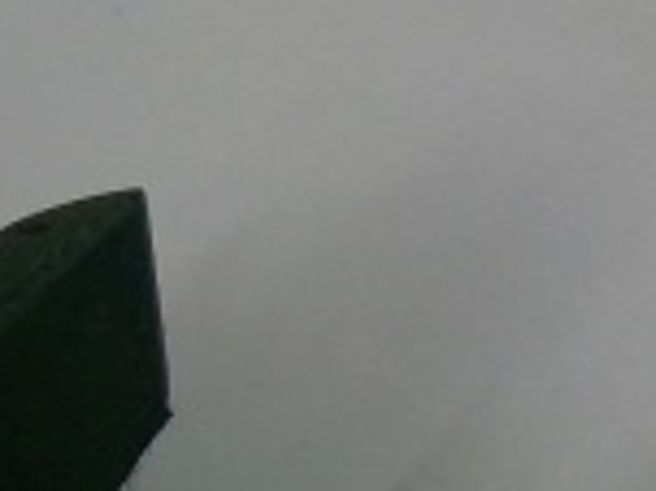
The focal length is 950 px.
distance camera to the surface at <462, 49> (inches) = 7
the surface at <406, 136> distance from lens (inches) = 7
the surface at <527, 401> depth estimate (inches) = 6
the surface at <458, 232> depth (from camera) (inches) = 6
depth at the surface at <223, 193> (inches) = 7
distance from camera to the surface at <410, 119> (inches) = 7
depth of the surface at <406, 58> (inches) = 7
